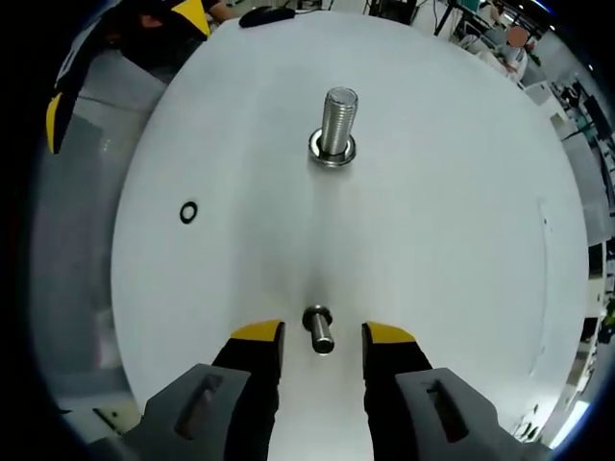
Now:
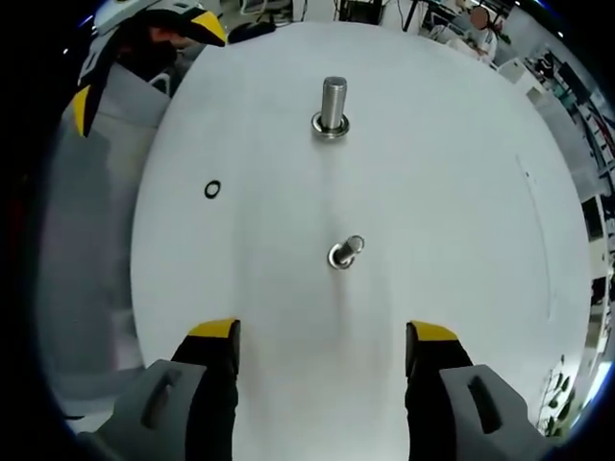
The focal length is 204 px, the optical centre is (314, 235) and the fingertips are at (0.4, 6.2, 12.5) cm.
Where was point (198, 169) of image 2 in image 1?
[176, 186]
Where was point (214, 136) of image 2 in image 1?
[199, 144]
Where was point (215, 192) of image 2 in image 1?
[191, 217]
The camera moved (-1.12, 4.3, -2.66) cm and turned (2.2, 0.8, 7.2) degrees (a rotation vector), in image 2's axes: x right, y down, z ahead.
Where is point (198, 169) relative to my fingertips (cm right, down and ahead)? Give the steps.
Same point in image 1: (176, 186)
Lens distortion: too large to triangulate
Depth by eye ~ 17.6 cm
Right of the camera ~ -11.8 cm
Down from the camera ~ -6.7 cm
From the fingertips = (right, down, depth) - fingertips = (-11.8, -6.7, 17.6) - (0.4, 6.2, 12.5) = (-12.2, -12.9, 5.1) cm
Is that point where the fingertips would close? no
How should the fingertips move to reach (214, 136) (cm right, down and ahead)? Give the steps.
Same point in image 1: (199, 144)
Lens distortion: too large to triangulate
Depth by eye ~ 18.6 cm
Right of the camera ~ -11.0 cm
Down from the camera ~ -10.8 cm
From the fingertips = (right, down, depth) - fingertips = (-11.0, -10.8, 18.6) - (0.4, 6.2, 12.5) = (-11.4, -17.0, 6.1) cm
Is that point where the fingertips would close? no
